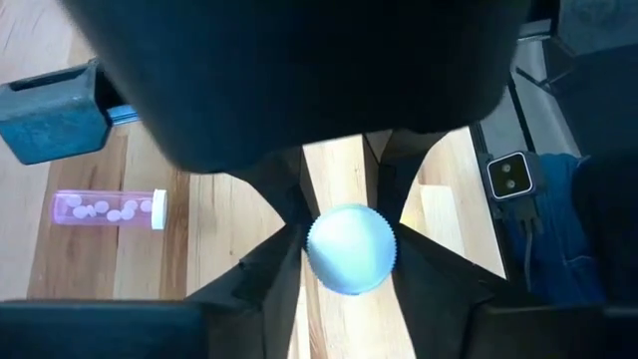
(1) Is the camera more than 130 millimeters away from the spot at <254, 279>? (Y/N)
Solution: N.
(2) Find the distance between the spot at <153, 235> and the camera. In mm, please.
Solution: 227 millimeters.
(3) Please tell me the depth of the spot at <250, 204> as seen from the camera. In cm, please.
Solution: 26.1 centimeters.
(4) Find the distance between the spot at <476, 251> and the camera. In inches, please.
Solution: 13.4 inches.
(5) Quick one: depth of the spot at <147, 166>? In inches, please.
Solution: 9.4 inches.
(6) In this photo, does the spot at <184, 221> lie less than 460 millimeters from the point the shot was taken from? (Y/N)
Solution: Y.
